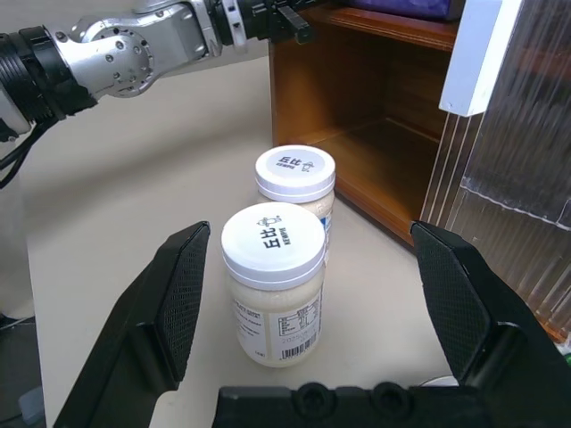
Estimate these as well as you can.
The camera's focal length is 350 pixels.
the spot at (292, 302) z distance from camera ... 7 in
depth at the spot at (317, 100) ... 16 in
the spot at (161, 156) camera distance ... 17 in
estimated 3D distance, the spot at (464, 113) to the spot at (233, 365) ... 8 in
the spot at (233, 365) depth (from camera) ... 9 in
the spot at (72, 363) distance from lens ... 9 in
